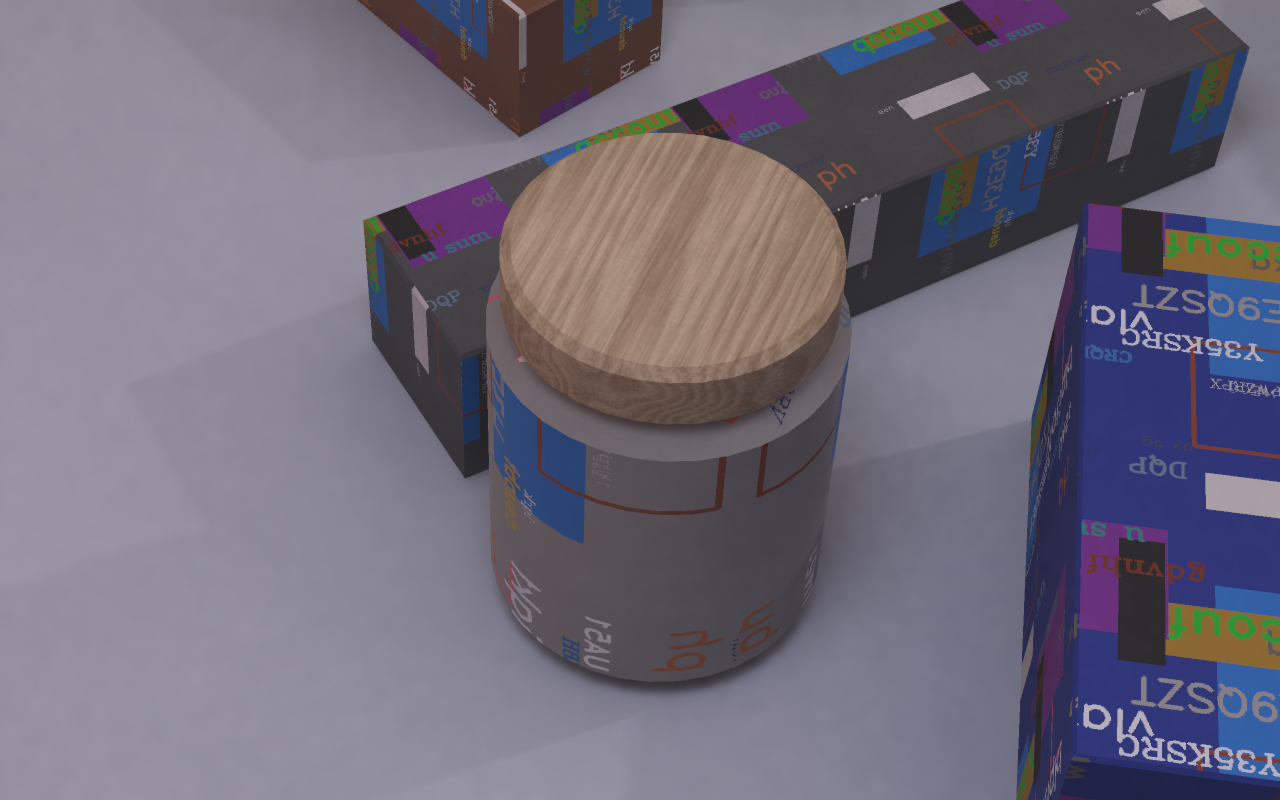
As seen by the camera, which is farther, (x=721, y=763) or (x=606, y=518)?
(x=721, y=763)

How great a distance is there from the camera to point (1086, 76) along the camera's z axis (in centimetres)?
54.9

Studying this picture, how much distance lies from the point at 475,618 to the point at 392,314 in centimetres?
7.1

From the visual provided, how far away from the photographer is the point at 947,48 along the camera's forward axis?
55.4cm

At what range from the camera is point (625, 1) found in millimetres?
582

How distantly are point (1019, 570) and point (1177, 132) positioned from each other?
12.7 centimetres

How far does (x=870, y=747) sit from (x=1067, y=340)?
0.297 ft

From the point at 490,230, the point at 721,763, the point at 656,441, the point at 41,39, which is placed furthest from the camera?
the point at 41,39

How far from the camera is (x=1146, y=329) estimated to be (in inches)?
18.07

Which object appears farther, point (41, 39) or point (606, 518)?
point (41, 39)

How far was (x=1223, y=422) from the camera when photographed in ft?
1.46

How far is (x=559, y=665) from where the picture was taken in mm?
486

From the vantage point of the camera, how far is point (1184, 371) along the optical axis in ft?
1.48

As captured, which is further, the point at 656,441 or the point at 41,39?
the point at 41,39

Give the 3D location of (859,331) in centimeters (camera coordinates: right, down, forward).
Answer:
(5.0, -1.6, 54.9)

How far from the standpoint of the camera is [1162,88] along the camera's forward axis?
551mm

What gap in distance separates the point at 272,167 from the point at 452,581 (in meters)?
0.13

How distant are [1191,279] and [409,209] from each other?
0.17m

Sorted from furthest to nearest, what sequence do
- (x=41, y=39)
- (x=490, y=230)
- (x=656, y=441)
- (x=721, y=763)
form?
1. (x=41, y=39)
2. (x=490, y=230)
3. (x=721, y=763)
4. (x=656, y=441)

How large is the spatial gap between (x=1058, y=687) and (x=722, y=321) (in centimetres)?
8.8

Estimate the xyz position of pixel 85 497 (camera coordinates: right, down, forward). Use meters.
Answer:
(-0.118, 0.021, 0.510)

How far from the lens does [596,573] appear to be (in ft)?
1.49

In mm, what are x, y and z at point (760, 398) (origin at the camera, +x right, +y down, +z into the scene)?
(21, 0, 422)
